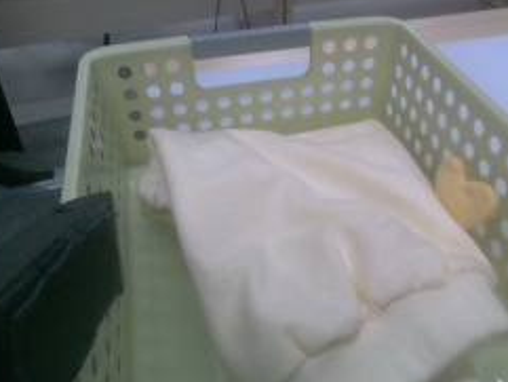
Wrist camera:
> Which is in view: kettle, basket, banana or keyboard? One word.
Basket
> In this picture, how far from the camera is the small orange heart at (464, 193)? (in centimeters) Return JSON.
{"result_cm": 23.8}
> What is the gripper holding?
The gripper doesn't appear to be holding anything.
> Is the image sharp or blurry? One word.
Blurry
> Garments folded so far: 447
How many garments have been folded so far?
447 garments
> Judging by the image, how wide do you think the small orange heart at (464, 193) is? (in centimeters) Return JSON.
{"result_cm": 2.1}
